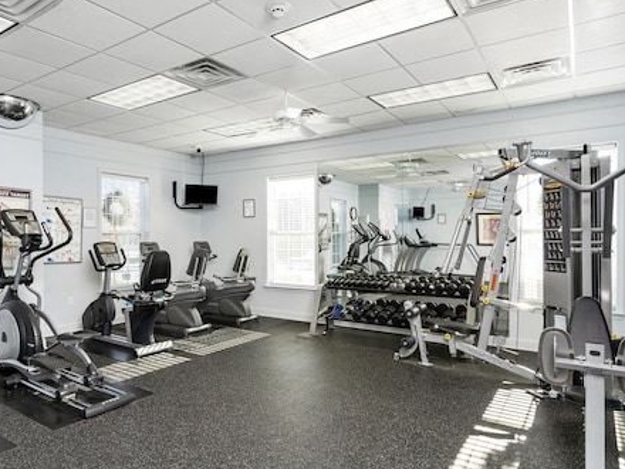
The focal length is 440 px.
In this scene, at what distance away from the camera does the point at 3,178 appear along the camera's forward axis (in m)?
4.34

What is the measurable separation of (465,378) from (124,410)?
9.78 feet

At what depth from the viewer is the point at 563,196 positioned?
326 centimetres

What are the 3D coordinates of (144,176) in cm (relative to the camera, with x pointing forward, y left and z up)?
(665, 264, 90)

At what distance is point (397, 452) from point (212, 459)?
1.10 m

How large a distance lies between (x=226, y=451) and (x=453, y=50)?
333 cm

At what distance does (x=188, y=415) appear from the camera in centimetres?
310

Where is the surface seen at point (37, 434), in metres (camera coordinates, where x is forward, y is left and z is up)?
(2.69, 1.81, -1.32)

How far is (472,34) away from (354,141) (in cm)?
301

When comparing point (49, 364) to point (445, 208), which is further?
point (445, 208)

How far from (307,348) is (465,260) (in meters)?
2.06

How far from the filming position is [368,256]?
6.60m

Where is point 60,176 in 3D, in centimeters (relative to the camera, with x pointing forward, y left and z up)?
(547, 334, 76)

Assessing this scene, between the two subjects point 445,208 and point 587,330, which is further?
point 445,208

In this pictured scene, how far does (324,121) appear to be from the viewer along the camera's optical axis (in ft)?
18.3

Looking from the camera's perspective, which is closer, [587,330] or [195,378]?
[587,330]

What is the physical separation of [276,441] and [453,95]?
3803 mm

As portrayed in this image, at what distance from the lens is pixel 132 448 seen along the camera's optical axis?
2.57 metres

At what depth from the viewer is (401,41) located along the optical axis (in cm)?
343

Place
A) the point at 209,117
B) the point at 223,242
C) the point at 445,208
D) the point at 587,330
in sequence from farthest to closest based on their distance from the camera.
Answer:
the point at 223,242 > the point at 445,208 > the point at 209,117 > the point at 587,330

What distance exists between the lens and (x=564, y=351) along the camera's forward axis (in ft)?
7.37

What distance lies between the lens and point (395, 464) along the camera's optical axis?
2.57 meters

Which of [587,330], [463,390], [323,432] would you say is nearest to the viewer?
[587,330]
